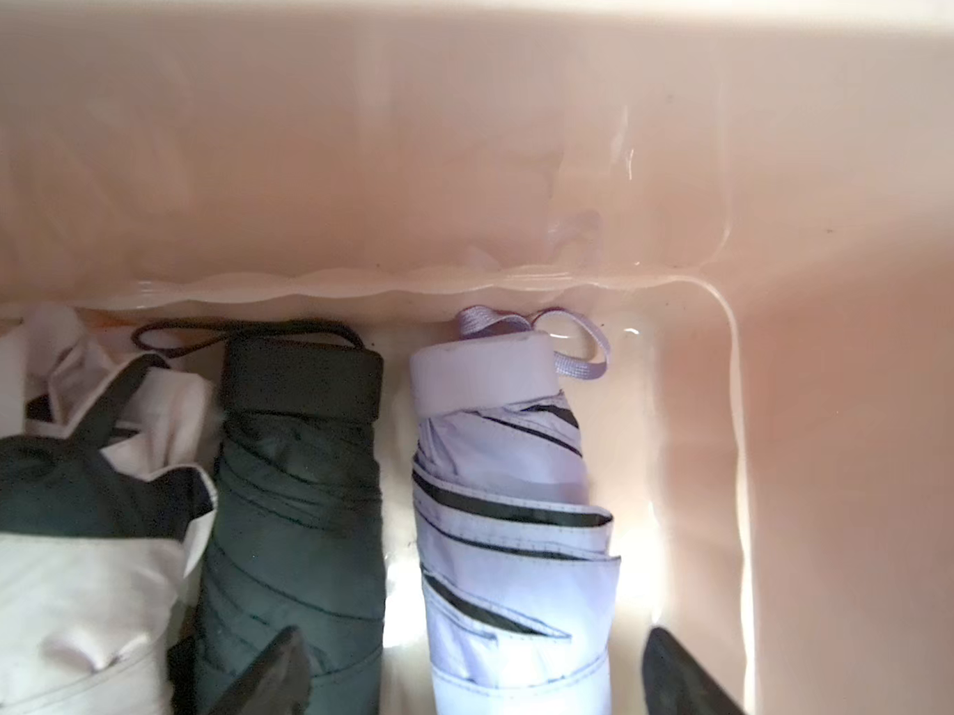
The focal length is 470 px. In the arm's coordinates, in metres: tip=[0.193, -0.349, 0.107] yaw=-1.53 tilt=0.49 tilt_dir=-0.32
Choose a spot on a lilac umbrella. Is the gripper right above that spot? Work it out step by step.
Lilac umbrella: at (505, 523)
Spot straight below the gripper: (437, 548)
Error right in the picture ~ 0.021 m
Error up in the picture ~ 0.008 m
Picture right, in the arm's axes = (cos(yaw), sin(yaw)) = (cos(-1.53), sin(-1.53)) = (0.041, -0.999)
Picture up, in the arm's axes = (-sin(yaw), cos(yaw)) = (0.999, 0.041)
Move = error right * picture right + error up * picture up = 0.021 * (0.041, -0.999) + 0.008 * (0.999, 0.041) = (0.009, -0.021) m
New position = tip + move = (0.193, -0.349) + (0.009, -0.021) = (0.202, -0.370) m
Distance to move = sqrt(0.009**2 + (-0.021)**2) = 0.023 m
Lined up (within 0.02 m)? 0.023 >= 0.02, so no
